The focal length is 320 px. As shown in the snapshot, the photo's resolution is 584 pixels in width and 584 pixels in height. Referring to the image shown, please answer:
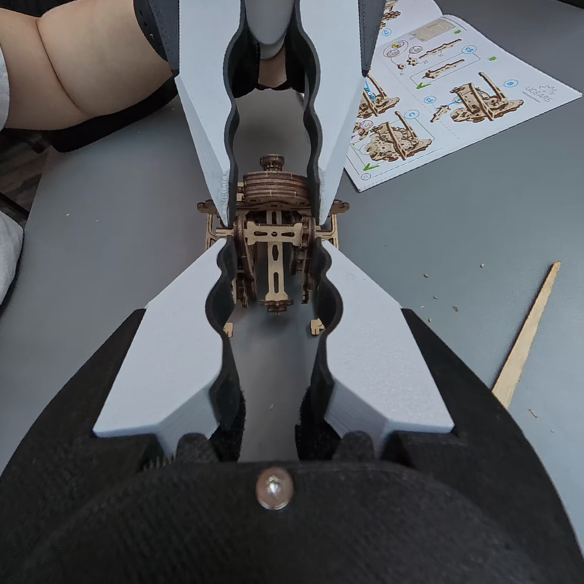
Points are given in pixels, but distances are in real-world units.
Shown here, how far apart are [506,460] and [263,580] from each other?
1.82 inches

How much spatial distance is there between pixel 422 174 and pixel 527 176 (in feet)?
0.178

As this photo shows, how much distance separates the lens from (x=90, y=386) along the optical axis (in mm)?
71

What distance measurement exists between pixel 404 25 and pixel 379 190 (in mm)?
191

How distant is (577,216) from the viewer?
0.160 m

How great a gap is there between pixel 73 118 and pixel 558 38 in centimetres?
44.5

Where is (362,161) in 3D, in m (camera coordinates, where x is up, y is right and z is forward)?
(0.093, 0.048, 0.217)

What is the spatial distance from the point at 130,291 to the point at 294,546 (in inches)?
8.58

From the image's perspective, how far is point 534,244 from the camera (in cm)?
16.1

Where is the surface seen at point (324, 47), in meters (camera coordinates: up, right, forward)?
(0.101, 0.013, 0.123)

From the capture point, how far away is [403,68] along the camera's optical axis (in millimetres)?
247

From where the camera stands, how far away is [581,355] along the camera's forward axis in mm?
136

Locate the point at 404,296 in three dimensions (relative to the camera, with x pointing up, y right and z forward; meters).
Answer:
(-0.001, 0.058, 0.168)

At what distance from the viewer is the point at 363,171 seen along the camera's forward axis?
0.213 m

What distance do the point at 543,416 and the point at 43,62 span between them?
45.9 centimetres

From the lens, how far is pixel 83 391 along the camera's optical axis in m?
0.070

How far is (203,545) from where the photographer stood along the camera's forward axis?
0.047m

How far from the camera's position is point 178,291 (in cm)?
9.8
